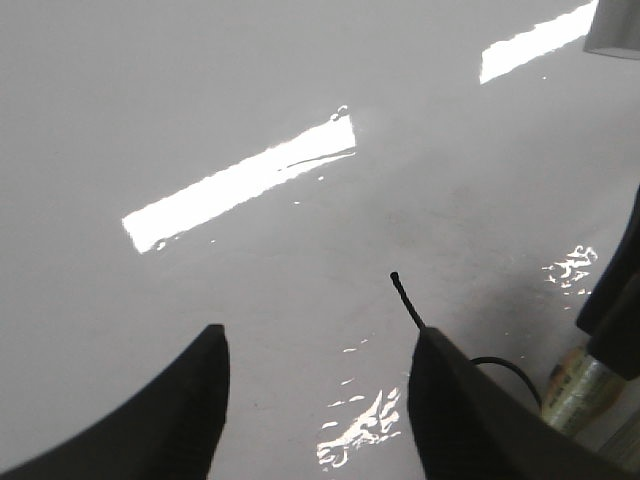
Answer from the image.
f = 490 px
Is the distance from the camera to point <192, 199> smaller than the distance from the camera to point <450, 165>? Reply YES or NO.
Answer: YES
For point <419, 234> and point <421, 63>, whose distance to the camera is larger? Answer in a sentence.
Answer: That would be point <421, 63>.
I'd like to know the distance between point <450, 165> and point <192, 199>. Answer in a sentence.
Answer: They're about 16.5 cm apart.
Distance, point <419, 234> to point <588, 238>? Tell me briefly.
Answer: Around 11.6 cm.
